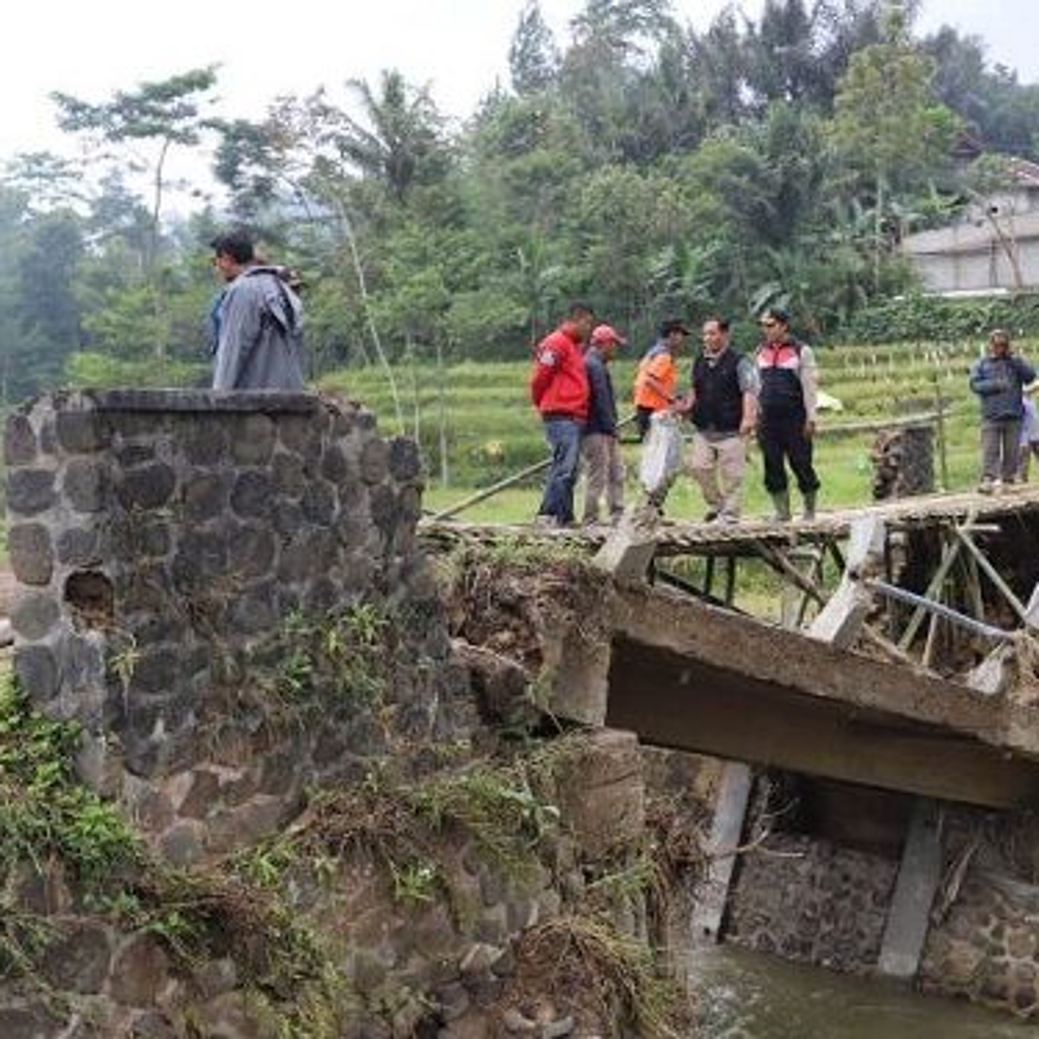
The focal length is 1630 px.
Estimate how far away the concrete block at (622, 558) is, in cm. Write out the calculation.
Edge pixels: (594, 557), (653, 557)
Real span ≈ 28.5 cm
Span in the image = 653 - 594 = 59 px
Depth = focal length × real span / span in the image = 1630 × 28.5 / 59 = 787.4 cm
